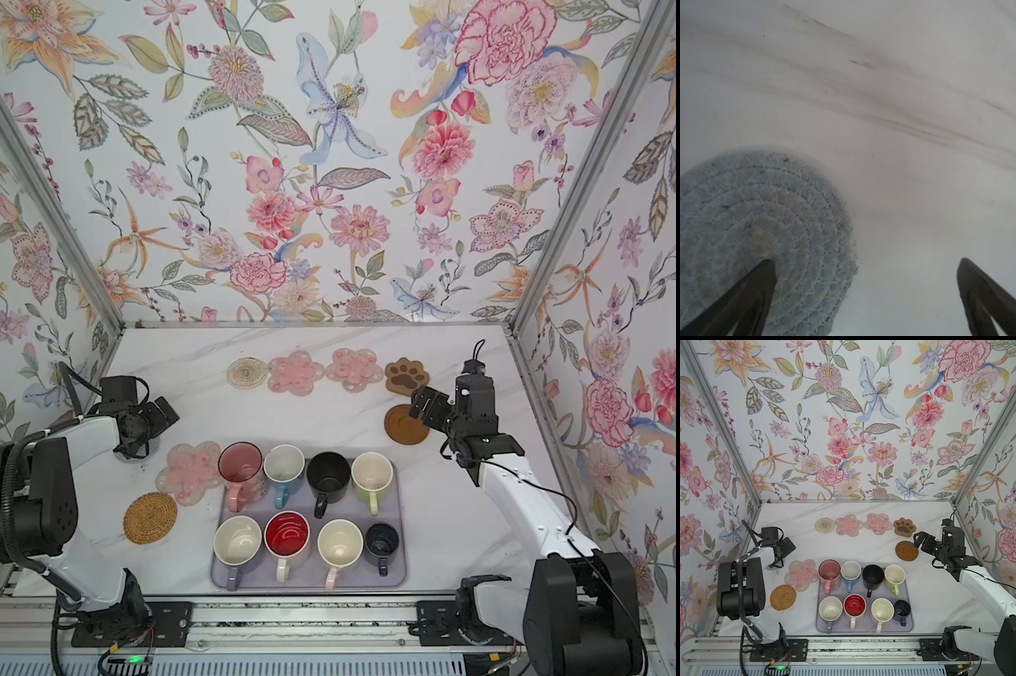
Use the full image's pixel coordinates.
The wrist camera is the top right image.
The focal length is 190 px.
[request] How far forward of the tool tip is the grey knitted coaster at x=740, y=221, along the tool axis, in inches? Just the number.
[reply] 0.6
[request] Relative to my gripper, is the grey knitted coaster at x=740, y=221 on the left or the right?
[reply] left
